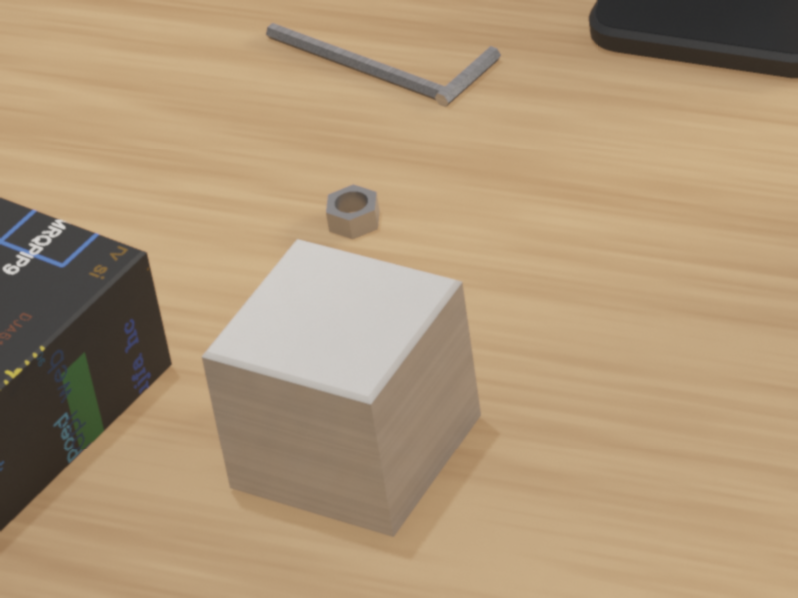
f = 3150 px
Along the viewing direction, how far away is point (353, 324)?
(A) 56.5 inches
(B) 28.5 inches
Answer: (B) 28.5 inches
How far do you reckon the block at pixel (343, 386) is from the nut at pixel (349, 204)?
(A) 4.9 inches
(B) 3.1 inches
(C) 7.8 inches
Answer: (A) 4.9 inches
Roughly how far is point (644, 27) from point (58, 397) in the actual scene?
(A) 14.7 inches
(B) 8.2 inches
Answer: (B) 8.2 inches
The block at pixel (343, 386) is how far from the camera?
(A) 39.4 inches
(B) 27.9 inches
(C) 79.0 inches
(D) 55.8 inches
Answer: (B) 27.9 inches
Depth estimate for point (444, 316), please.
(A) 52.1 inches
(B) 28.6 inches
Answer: (B) 28.6 inches
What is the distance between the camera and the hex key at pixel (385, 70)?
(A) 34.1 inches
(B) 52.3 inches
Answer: (A) 34.1 inches
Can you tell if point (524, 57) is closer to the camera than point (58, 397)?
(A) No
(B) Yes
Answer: (A) No
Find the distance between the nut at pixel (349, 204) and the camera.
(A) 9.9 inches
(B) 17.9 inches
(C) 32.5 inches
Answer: (C) 32.5 inches
